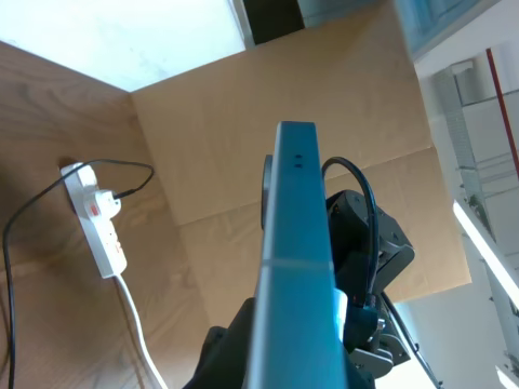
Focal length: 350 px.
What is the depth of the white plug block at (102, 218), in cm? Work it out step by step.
Physical size ≈ 19.4 cm
Endpoints: (82, 168), (122, 269)
Size in pixels = sqrt((122 - 82)^2 + (269 - 168)^2) = 109 px
Distance from the camera = focal length * physical size / size in pixels = 350 * 19.4 / 109 = 62.3 cm
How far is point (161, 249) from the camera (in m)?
0.90
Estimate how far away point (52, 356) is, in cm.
45.6
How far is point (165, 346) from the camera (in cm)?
76.5
